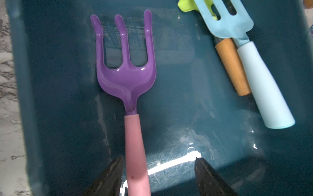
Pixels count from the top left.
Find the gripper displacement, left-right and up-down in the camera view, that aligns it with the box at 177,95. 0.027 m to the right, 0.025 m up
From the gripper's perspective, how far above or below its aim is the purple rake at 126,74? 0.054 m up
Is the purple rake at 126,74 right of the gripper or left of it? Left
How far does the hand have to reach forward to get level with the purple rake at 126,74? 0.070 m
